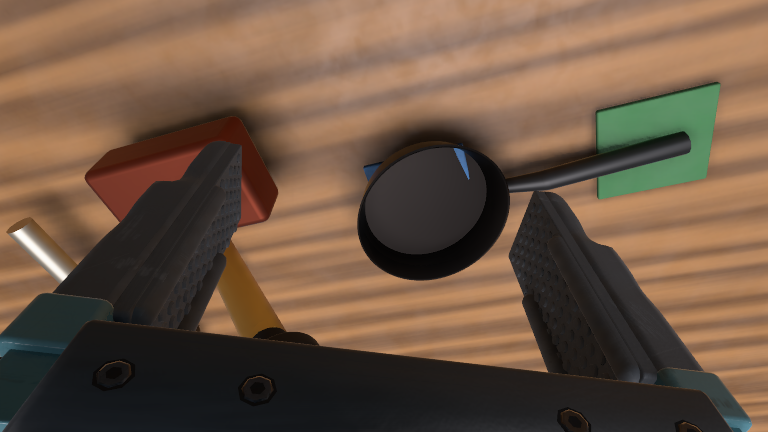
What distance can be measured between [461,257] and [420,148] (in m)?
0.142

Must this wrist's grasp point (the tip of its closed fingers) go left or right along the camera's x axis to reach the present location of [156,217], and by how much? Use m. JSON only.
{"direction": "left", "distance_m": 0.051}

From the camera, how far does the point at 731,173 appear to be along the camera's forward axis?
1.457ft

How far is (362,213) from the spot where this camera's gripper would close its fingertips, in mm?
276

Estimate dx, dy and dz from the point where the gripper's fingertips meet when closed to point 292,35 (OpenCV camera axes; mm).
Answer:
(-77, -147, 226)

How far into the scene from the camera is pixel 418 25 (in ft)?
1.216

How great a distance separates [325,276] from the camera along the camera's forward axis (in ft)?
1.823

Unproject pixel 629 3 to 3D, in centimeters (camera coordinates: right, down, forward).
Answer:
(19.2, -16.6, 35.4)

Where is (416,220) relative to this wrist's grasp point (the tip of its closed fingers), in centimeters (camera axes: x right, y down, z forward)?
(3.3, 0.9, 31.2)

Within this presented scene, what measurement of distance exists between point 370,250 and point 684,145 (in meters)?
0.300

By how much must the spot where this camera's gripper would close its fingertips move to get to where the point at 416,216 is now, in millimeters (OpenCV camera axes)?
(33, 5, 310)

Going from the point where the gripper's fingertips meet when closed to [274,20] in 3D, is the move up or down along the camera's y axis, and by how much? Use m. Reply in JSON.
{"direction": "up", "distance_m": 0.156}

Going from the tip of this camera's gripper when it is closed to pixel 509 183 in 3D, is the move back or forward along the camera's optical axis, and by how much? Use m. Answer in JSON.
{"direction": "forward", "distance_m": 0.280}

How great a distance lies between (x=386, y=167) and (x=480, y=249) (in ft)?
0.475

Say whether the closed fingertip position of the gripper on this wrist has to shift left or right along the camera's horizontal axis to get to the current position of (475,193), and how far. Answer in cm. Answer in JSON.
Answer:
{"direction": "right", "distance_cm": 9.3}

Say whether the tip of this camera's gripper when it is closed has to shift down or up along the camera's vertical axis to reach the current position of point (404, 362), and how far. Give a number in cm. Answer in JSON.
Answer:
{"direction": "down", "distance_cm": 2.5}

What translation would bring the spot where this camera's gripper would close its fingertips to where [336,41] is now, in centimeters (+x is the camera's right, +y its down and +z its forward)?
(-4.0, -14.2, 22.8)

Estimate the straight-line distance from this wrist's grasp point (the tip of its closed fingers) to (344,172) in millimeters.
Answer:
313

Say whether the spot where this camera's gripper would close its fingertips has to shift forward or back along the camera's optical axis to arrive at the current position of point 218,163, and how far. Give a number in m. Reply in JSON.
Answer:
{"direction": "back", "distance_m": 0.025}

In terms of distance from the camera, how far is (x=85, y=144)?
45.3 centimetres
